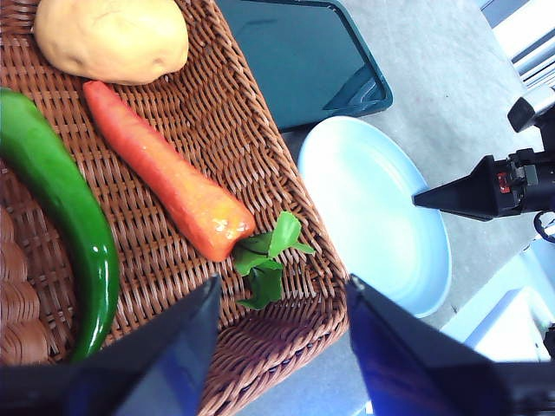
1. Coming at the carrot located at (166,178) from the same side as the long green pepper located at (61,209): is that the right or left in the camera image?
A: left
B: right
A
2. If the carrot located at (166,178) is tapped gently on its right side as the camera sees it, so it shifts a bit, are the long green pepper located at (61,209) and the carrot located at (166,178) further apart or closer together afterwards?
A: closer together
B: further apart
A
